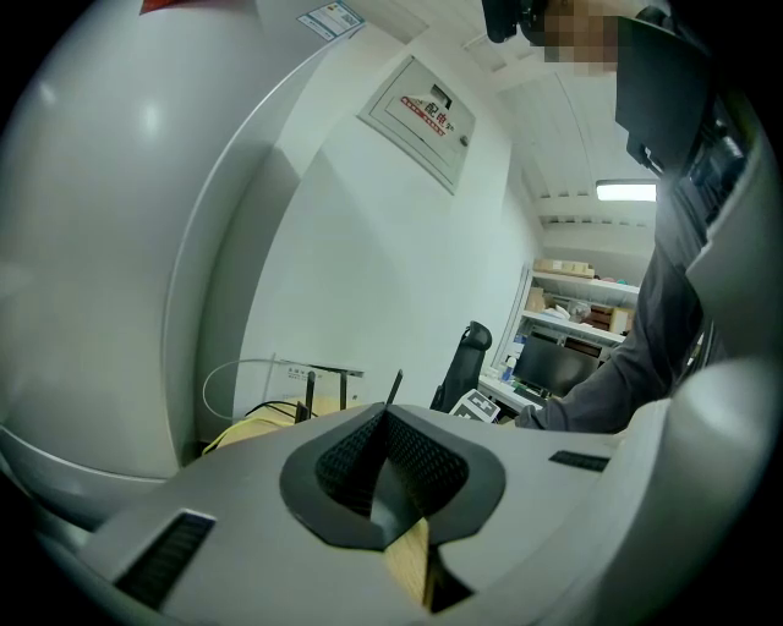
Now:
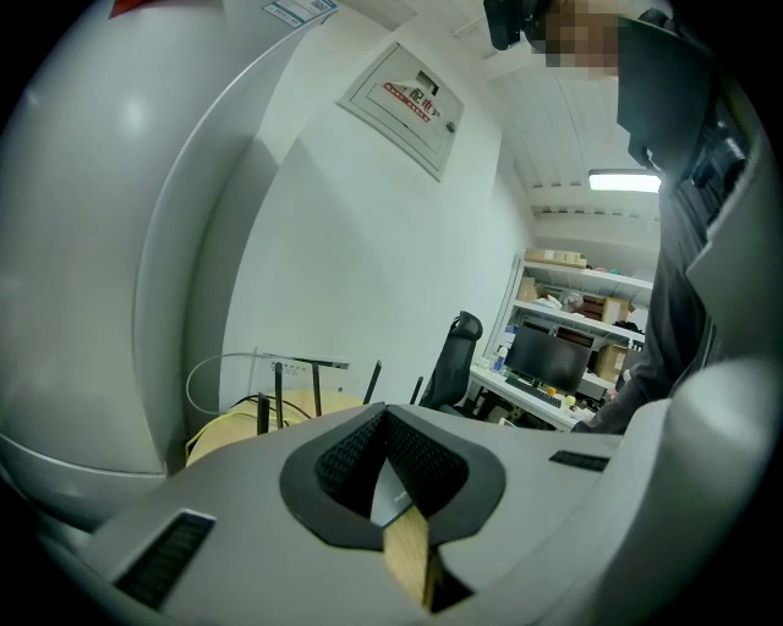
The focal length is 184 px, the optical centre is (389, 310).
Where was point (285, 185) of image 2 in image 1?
[308, 196]
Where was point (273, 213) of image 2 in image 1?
[295, 223]
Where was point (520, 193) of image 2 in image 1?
[528, 204]
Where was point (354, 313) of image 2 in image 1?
[370, 322]
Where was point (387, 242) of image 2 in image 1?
[403, 254]
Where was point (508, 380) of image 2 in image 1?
[516, 390]
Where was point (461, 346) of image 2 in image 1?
[471, 356]
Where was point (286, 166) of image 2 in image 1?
[308, 177]
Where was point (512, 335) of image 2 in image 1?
[520, 345]
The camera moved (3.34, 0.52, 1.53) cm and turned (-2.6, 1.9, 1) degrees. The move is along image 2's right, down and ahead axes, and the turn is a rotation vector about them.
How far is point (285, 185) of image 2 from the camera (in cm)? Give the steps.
Same point in image 1: (308, 196)
Lens distortion: too large to triangulate
Depth by eye: about 39.5 cm
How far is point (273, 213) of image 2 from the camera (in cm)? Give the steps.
Same point in image 1: (295, 223)
Lens distortion: too large to triangulate
Depth by eye: about 40.1 cm
